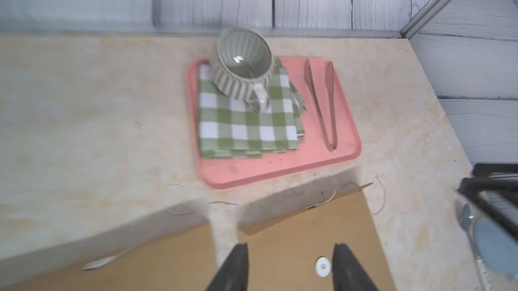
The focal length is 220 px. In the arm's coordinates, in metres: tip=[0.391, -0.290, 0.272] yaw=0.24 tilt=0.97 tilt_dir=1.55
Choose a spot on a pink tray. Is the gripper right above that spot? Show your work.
Pink tray: pixel (224, 173)
Going straight down, the gripper lands at: (220, 244)
Offset right in the image ≈ -0.004 m
Offset up in the image ≈ 0.089 m
Image right, in the arm's axes = (cos(yaw), sin(yaw)) = (cos(0.24), sin(0.24)) = (0.971, 0.238)
Image up, in the arm's axes = (-sin(yaw), cos(yaw)) = (-0.238, 0.971)
Move = offset right × image right + offset up × image up = -0.004 × (0.971, 0.238) + 0.089 × (-0.238, 0.971) = (-0.025, 0.085) m
New position = tip + move = (0.391, -0.290) + (-0.025, 0.085) = (0.366, -0.205) m
Length of the move = √((-0.025)² + 0.085²) = 0.089 m
Lined up (within 0.02 m)? 0.089 ≥ 0.02, so no
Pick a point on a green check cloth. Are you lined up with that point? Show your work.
Green check cloth: pixel (240, 133)
Going straight down, the gripper lands at: (220, 244)
Offset right in the image ≈ 0.012 m
Offset up in the image ≈ 0.147 m
Image right, in the arm's axes = (cos(yaw), sin(yaw)) = (cos(0.24), sin(0.24)) = (0.971, 0.238)
Image up, in the arm's axes = (-sin(yaw), cos(yaw)) = (-0.238, 0.971)
Move = offset right × image right + offset up × image up = 0.012 × (0.971, 0.238) + 0.147 × (-0.238, 0.971) = (-0.023, 0.146) m
New position = tip + move = (0.391, -0.290) + (-0.023, 0.146) = (0.368, -0.144) m
Length of the move = √((-0.023)² + 0.146²) = 0.148 m
Lined up (within 0.02 m)? 0.148 ≥ 0.02, so no
